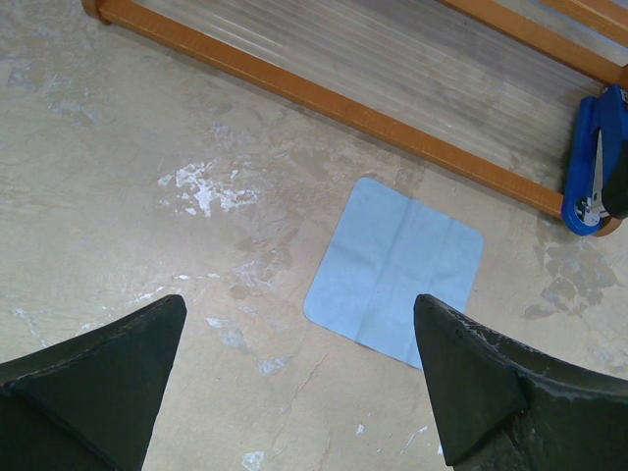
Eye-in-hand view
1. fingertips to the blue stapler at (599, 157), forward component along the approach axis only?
Around 20.9 cm forward.
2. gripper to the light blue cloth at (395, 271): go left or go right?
That's right.
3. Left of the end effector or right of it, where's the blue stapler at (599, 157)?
I'm going with right.
